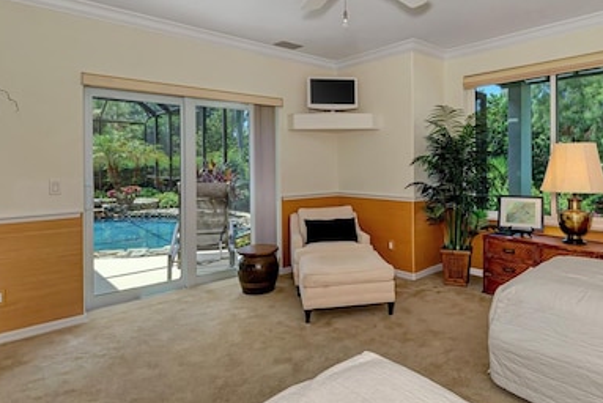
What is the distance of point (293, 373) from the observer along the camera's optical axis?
2631 millimetres

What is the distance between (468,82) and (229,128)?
109 inches

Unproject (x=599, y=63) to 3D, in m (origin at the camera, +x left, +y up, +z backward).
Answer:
(-2.67, 1.23, -3.06)

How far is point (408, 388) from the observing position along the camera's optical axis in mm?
1187

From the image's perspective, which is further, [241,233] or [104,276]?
[241,233]

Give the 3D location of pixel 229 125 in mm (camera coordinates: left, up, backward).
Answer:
(777, 889, -4592)

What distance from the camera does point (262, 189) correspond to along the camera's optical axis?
4824 mm

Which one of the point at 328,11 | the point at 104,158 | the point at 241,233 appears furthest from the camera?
the point at 241,233

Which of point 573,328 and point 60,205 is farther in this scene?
point 60,205

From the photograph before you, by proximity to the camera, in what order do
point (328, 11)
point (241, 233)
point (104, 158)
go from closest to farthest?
point (328, 11)
point (104, 158)
point (241, 233)

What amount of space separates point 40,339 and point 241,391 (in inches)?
71.9

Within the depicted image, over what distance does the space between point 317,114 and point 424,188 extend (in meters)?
1.52

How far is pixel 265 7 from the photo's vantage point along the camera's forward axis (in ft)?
10.7

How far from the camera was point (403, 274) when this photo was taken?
4399 mm

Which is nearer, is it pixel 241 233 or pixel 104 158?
pixel 104 158

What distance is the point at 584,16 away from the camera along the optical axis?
303 cm

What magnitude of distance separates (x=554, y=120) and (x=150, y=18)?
3973mm

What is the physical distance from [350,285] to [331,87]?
2426 millimetres

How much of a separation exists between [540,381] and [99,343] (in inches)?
116

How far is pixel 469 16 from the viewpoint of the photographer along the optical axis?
3185 mm

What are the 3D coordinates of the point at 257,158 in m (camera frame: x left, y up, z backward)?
(0.48, 0.54, -4.78)

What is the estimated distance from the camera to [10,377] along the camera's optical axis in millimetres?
2889

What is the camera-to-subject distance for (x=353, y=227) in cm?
428
